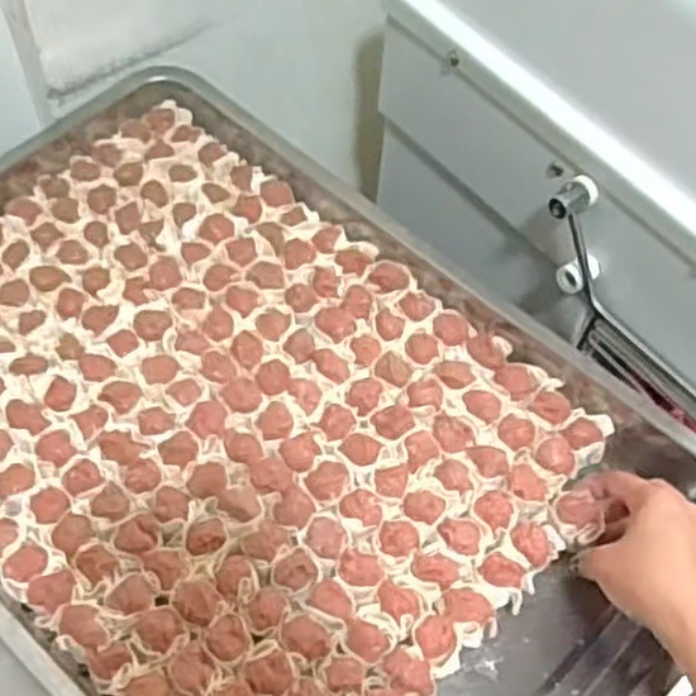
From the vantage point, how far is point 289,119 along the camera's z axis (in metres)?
0.913

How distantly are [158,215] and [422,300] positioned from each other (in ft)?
0.682

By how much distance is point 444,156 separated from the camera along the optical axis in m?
0.823

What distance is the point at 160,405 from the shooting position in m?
0.589

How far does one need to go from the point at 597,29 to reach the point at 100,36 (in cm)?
36.8

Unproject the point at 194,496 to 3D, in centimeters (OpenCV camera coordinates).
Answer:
(-9.7, 9.4, 55.0)

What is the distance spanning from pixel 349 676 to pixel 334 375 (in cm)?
20.5

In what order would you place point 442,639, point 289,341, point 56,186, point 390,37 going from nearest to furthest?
point 442,639, point 289,341, point 56,186, point 390,37

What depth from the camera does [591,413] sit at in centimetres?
60.7

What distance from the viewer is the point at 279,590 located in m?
0.517

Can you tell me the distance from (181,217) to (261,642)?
32.9 cm

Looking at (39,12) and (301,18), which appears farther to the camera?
(301,18)

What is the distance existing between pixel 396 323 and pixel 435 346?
3.2cm

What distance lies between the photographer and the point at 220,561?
527 millimetres

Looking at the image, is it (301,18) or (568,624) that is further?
(301,18)

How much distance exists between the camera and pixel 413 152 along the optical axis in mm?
860

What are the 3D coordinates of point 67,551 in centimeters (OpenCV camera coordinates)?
(-17.1, 12.4, 52.4)

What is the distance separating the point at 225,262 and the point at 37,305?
13.7 centimetres

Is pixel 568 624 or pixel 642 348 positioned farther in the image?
pixel 642 348

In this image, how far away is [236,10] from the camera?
2.602 feet

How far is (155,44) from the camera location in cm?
75.0

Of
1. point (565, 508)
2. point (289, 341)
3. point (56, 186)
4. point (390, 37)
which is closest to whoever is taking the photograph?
point (565, 508)

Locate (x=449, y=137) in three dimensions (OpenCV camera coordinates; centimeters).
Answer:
(8.7, -17.7, 80.3)
